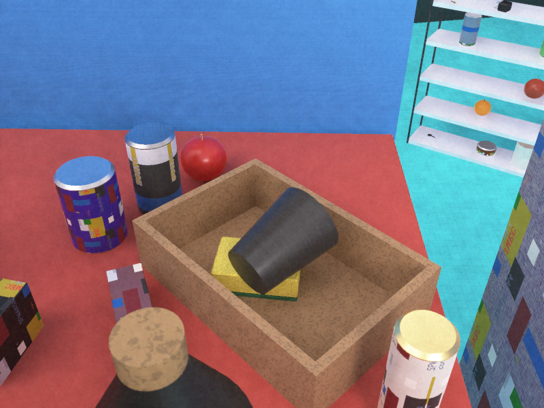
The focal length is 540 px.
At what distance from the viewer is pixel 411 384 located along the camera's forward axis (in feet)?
1.47

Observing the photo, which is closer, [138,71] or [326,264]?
[326,264]

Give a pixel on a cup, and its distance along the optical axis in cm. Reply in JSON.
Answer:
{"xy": [283, 241], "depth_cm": 58.4}

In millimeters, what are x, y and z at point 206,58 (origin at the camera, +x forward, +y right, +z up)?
(906, -110, 244)

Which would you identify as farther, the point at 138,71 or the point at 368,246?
the point at 138,71

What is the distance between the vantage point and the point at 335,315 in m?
0.63

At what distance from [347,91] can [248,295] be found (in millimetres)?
449

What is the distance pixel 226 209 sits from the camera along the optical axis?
0.75 metres

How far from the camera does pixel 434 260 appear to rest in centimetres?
193.7

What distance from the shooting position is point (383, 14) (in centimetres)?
85.4

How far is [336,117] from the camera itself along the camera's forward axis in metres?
0.97

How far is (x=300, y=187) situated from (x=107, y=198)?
0.799ft

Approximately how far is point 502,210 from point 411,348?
1.92m

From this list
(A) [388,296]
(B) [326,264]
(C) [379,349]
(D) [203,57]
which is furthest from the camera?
(D) [203,57]

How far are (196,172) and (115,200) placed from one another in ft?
0.51

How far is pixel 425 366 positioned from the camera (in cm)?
42.9

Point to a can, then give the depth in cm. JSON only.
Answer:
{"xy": [91, 204], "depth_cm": 66.1}

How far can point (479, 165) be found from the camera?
95.45 inches

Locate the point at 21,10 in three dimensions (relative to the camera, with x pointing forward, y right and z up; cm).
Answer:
(86.7, -40.1, 31.0)
